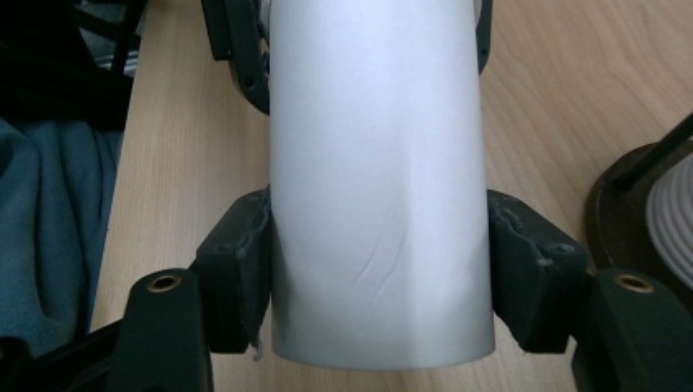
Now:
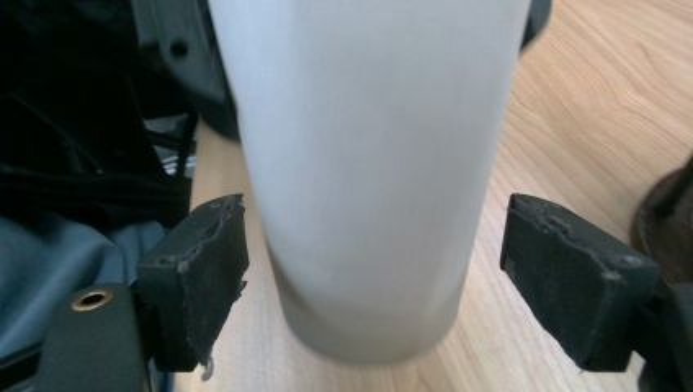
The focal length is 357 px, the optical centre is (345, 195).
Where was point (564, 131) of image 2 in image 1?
[546, 88]
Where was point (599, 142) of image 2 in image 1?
[577, 106]
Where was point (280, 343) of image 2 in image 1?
hidden
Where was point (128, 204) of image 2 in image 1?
[47, 95]
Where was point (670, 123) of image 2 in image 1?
[649, 97]
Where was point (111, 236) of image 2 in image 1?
[25, 129]
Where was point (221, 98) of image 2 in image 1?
moved
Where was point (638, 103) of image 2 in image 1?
[624, 71]
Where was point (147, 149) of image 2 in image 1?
[79, 32]
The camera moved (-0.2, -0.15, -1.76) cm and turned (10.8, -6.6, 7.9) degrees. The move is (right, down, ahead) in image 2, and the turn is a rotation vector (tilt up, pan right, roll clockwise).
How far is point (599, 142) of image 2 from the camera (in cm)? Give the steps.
Match in image 1: (577, 106)
Lens distortion: small
With the camera's turn undone = (577, 106) rotated by (-10.8, 6.6, -7.9) degrees = (619, 136)
Disparity in x = 619 - 599 = 20 px
Pixels from centre = 619 - 345 = 274 px
Depth = (focal length × move right - pixels from centre × move ahead) / disparity = (357 × (-0.2) - 274 × (-1.76)) / 20 = (-71.4 - (-482.24)) / 20 = 410.84 / 20 = 20.5 cm
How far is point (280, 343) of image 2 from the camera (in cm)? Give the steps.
Match in image 1: hidden, so can't triangulate
Depth by eye ≈ 19.0 cm
